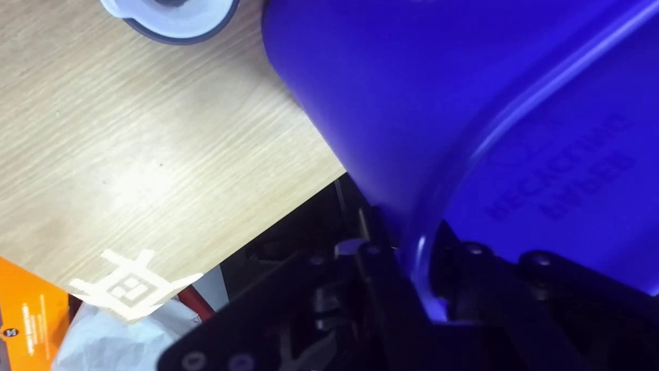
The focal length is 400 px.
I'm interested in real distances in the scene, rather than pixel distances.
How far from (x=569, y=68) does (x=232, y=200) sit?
0.382 m

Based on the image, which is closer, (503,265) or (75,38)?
(503,265)

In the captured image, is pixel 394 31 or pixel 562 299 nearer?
pixel 562 299

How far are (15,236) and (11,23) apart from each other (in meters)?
0.195

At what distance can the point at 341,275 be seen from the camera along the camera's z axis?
12.1cm

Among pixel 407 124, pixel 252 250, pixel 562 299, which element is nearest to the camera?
pixel 562 299

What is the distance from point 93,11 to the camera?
0.308 m

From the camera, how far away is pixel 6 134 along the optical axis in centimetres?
32.7

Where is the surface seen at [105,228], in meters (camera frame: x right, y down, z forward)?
(-0.227, 0.043, 0.405)

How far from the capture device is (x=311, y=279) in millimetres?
110

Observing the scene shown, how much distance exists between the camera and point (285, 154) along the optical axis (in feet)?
1.450

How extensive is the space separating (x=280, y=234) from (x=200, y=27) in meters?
1.248

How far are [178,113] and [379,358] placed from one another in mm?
342

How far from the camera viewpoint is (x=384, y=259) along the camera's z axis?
0.397ft

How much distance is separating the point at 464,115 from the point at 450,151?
0.041ft

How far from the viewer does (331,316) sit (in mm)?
122

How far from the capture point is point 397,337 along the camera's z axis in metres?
0.080

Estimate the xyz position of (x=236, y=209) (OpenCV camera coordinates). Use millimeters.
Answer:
(-106, 27, 456)

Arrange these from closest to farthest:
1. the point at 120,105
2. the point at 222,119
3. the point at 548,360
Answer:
the point at 548,360 < the point at 120,105 < the point at 222,119

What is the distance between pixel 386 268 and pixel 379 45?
0.333ft

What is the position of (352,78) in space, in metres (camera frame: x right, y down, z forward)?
(0.010, -0.049, 0.183)

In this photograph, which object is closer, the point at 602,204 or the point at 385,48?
the point at 385,48

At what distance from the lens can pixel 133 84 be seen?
1.131 ft
